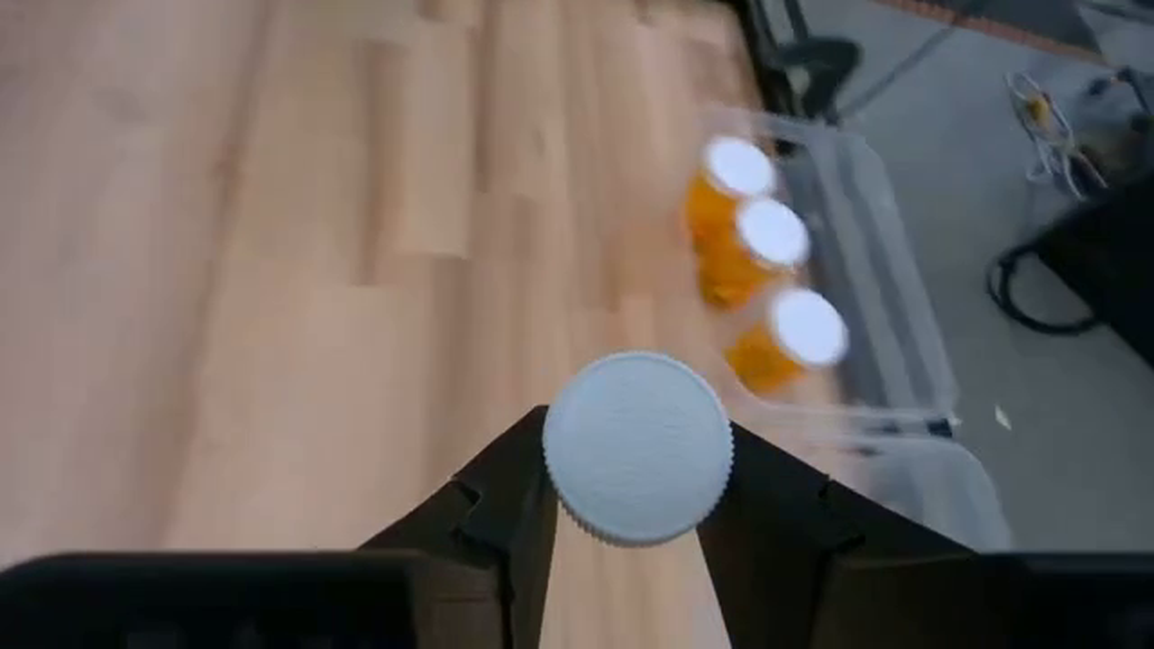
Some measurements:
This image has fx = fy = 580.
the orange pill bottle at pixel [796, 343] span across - 4.2 centimeters
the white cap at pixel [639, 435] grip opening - 2.6 centimeters
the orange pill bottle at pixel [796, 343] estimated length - 7.0 centimeters
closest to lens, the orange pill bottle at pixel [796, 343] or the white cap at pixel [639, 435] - the white cap
